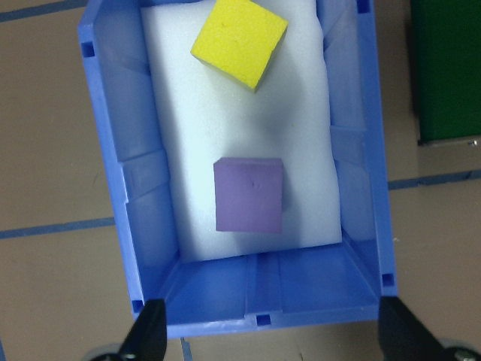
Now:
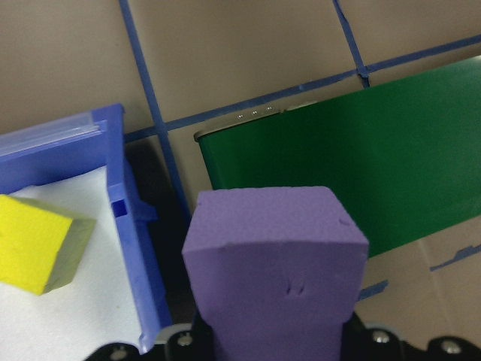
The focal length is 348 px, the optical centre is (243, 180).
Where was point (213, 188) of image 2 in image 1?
[417, 17]
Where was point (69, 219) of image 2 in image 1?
[286, 21]
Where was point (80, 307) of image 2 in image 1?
[259, 118]
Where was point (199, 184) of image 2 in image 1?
[380, 21]
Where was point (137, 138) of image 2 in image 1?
out of view
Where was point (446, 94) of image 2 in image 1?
out of view
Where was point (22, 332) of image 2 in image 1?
[209, 129]
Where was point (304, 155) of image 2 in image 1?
out of view
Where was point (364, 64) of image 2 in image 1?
out of view
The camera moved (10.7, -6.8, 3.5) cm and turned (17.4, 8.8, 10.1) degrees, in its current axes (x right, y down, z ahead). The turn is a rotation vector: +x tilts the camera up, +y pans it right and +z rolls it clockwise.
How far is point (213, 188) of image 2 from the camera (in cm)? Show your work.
Same point in image 1: (417, 17)
Lens distortion: small
With the camera's turn undone = (417, 17) rotated by (-17.4, -8.8, -10.1) degrees = (324, 119)
Shift in x = 324 − 213 = 111 px
Pixels from centre = 324 − 243 = 81 px
Depth = (focal length × move right − pixels from centre × move ahead) / shift = (348 × 10.7 − 81 × 3.5) / 111 = (3723.6 − 283.5) / 111 = 3440.1 / 111 = 31.0 cm
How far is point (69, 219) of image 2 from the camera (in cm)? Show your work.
Same point in image 1: (286, 21)
Lens distortion: small
With the camera's turn undone = (286, 21) rotated by (-17.4, -8.8, -10.1) degrees = (214, 136)
Shift in x = 214 − 69 = 145 px
Pixels from centre = 214 − 243 = -29 px
Depth = (focal length × move right − pixels from centre × move ahead) / shift = (348 × 10.7 − (-29) × 3.5) / 145 = (3723.6 − (-101.5)) / 145 = 3825.1 / 145 = 26.4 cm
